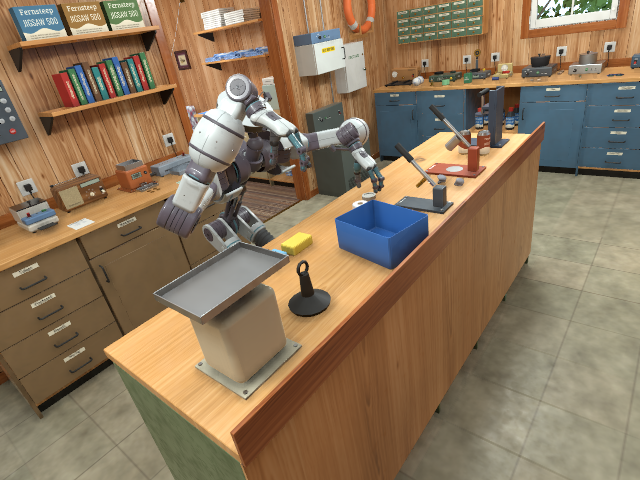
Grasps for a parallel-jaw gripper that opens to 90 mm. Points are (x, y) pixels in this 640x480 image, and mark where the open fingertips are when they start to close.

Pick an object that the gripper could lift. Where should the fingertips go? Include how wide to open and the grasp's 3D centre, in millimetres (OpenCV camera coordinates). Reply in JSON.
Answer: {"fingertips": [[289, 275], [312, 271]], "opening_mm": 66, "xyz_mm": [-53, 94, 1145]}

